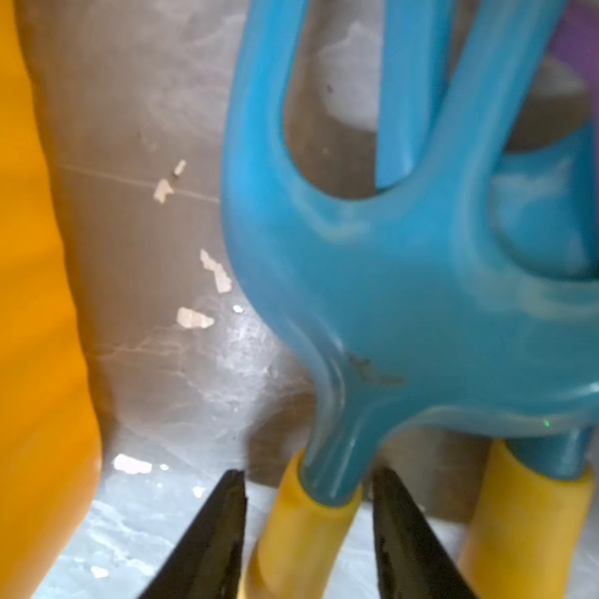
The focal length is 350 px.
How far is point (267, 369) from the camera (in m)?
0.085
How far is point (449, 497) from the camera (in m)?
0.089
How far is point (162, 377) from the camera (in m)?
0.090
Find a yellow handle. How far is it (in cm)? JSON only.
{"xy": [297, 548], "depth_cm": 7.8}
